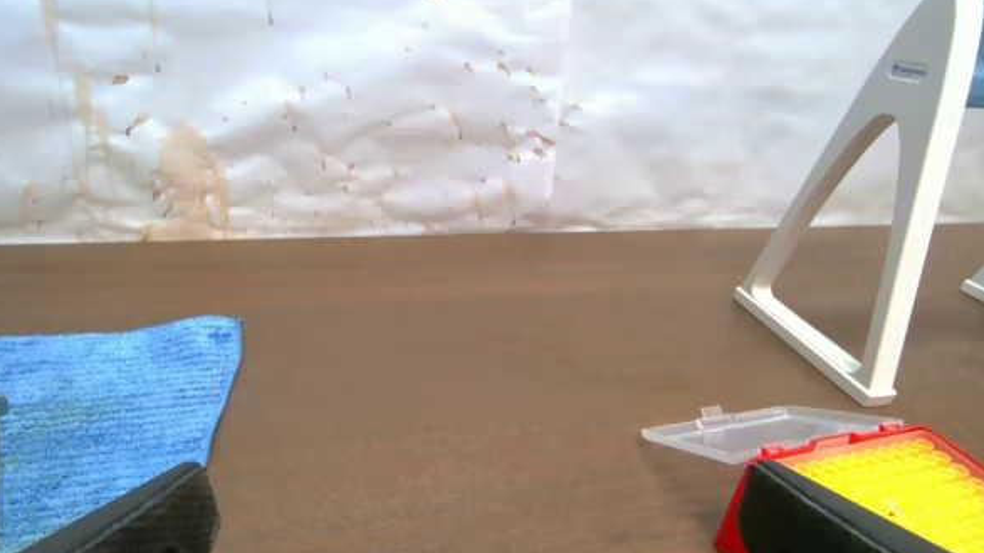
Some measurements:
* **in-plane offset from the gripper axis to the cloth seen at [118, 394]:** 24.5 cm to the left, 14.5 cm down.
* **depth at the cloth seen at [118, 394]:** 36.0 cm.
